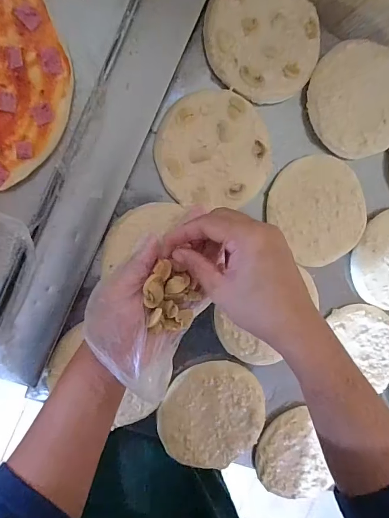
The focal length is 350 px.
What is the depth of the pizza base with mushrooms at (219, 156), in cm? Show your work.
Edges: (210, 89), (210, 209)
True size ≈ 14.7 cm
Apparent size = 209 - 89 = 120 px
Distance from the camera = focal length × true size / apparent size = 350 × 14.7 / 120 = 42.9 cm
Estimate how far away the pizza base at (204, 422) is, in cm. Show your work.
Edges: (212, 361), (212, 469)
True size ≈ 14.9 cm
Apparent size = 469 - 361 = 108 px
Distance from the camera = focal length × true size / apparent size = 350 × 14.9 / 108 = 48.3 cm
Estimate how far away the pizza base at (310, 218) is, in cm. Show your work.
Edges: (316, 153), (315, 267)
True size ≈ 15.4 cm
Apparent size = √((316 - 315)² + (267 - 153)²) = 114 px
Distance from the camera = focal length × true size / apparent size = 350 × 15.4 / 114 = 47.3 cm
